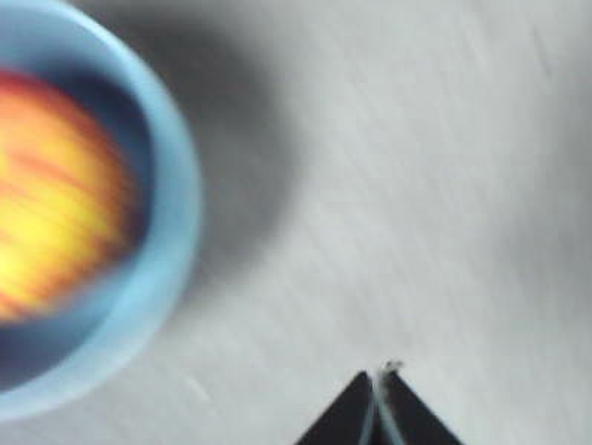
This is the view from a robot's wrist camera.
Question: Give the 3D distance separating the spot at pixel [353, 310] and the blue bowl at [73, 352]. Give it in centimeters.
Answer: 9.1 cm

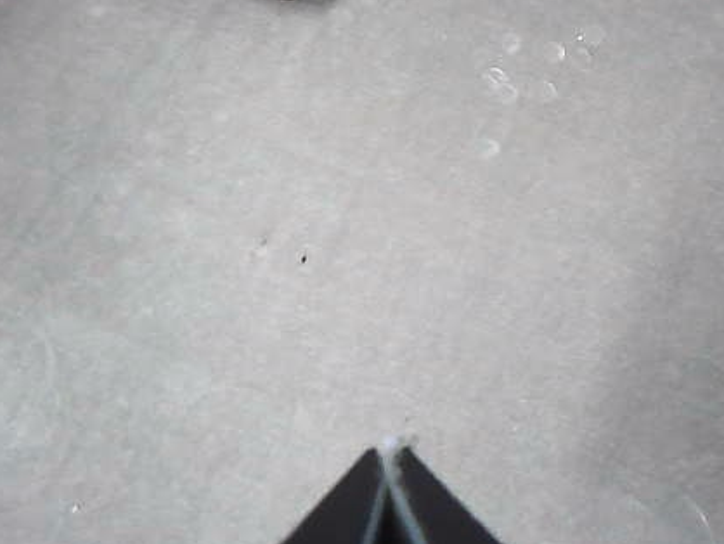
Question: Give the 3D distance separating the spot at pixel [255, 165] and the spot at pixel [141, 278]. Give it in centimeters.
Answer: 9.1 cm

